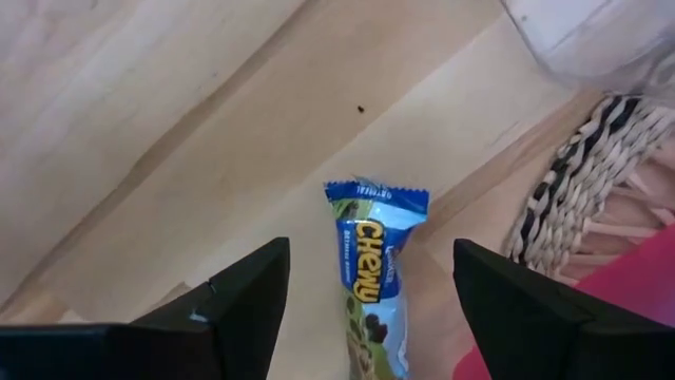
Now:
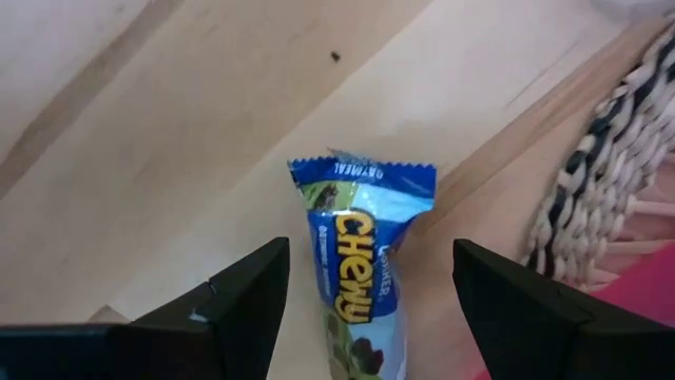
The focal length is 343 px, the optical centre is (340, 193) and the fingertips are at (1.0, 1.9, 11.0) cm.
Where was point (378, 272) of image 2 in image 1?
[385, 265]
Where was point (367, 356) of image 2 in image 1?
[375, 328]
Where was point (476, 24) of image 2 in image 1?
[465, 88]
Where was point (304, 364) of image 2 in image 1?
[327, 335]
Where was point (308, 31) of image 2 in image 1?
[342, 90]
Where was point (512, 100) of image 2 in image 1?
[494, 141]
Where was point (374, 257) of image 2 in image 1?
[382, 254]
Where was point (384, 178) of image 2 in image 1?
[392, 198]
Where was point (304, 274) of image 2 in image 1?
[330, 266]
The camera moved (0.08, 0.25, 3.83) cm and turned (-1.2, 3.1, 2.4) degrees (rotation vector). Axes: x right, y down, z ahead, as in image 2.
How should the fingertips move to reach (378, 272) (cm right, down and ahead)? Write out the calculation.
In image 1: (385, 265)
Lens distortion: small
With the camera's turn undone = (385, 265) rotated by (1.2, -3.1, -2.4) degrees = (369, 256)
Shift in y = 256 - 272 = -16 px
Pixels from centre = 256 - 193 = 63 px
Depth = (focal length × move down - pixels from centre × move ahead) / shift = (343 × 0.25 - 63 × 3.83) / (-16) = (85.75 - 241.29) / (-16) = -155.54 / (-16) = 9.7 cm
Right of the camera = (x - centre x) × depth / focal length = (378 - 340) × 9.7 / 343 = 1.1 cm
Down from the camera = (y - centre y) × depth / focal length = (272 - 193) × 9.7 / 343 = 2.2 cm
Offset = (right, down, depth) - fingertips = (1.1, 2.2, 9.7) - (1.0, 1.9, 11.0) = (0.1, 0.3, -1.3) cm
Between the fingers? yes
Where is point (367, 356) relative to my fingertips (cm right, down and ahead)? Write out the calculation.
In image 1: (375, 328)
Lens distortion: small
With the camera's turn undone = (375, 328) rotated by (1.2, -3.1, -2.4) degrees = (362, 318)
Shift in y = 318 - 356 = -38 px
Pixels from centre = 318 - 193 = 125 px
Depth = (focal length × move down - pixels from centre × move ahead) / shift = (343 × 0.25 - 125 × 3.83) / (-38) = (85.75 - 478.75) / (-38) = -393 / (-38) = 10.3 cm
Right of the camera = (x - centre x) × depth / focal length = (367 - 340) × 10.3 / 343 = 0.8 cm
Down from the camera = (y - centre y) × depth / focal length = (356 - 193) × 10.3 / 343 = 4.9 cm
Offset = (right, down, depth) - fingertips = (0.8, 4.9, 10.3) - (1.0, 1.9, 11.0) = (-0.2, 3.0, -0.7) cm
Between the fingers? no
